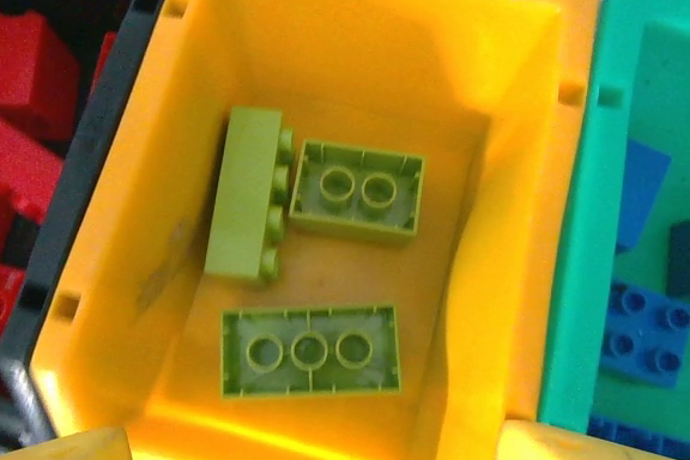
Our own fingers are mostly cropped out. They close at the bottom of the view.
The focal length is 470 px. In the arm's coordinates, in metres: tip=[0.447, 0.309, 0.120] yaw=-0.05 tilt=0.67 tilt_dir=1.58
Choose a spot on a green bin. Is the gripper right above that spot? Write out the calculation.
Green bin: pixel (577, 280)
Going straight down, the gripper lands at: (323, 414)
Gap right in the picture ~ 0.064 m
Gap up in the picture ~ 0.035 m
Picture right, in the arm's axes = (cos(yaw), sin(yaw)) = (cos(-0.05), sin(-0.05)) = (0.999, -0.050)
Picture up, in the arm's axes = (-sin(yaw), cos(yaw)) = (0.050, 0.999)
Move = gap right * picture right + gap up * picture up = 0.064 * (0.999, -0.050) + 0.035 * (0.050, 0.999) = (0.066, 0.032) m
Goal = tip + move = (0.447, 0.309) + (0.066, 0.032) = (0.513, 0.341) m
Length of the move = sqrt(0.066**2 + 0.032**2) = 0.073 m
Lined up (within 0.02 m)? 0.073 >= 0.02, so no
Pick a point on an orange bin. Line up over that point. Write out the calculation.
Orange bin: pixel (163, 222)
Going straight down, the gripper lands at: (323, 414)
Gap right in the picture ~ -0.047 m
Gap up in the picture ~ 0.061 m
Picture right, in the arm's axes = (cos(yaw), sin(yaw)) = (cos(-0.05), sin(-0.05)) = (0.999, -0.050)
Picture up, in the arm's axes = (-sin(yaw), cos(yaw)) = (0.050, 0.999)
Move = gap right * picture right + gap up * picture up = -0.047 * (0.999, -0.050) + 0.061 * (0.050, 0.999) = (-0.044, 0.063) m
Goal = tip + move = (0.447, 0.309) + (-0.044, 0.063) = (0.403, 0.372) m
Length of the move = sqrt((-0.044)**2 + 0.063**2) = 0.077 m
Lined up to begin with (within 0.02 m)? 0.077 >= 0.02, so no
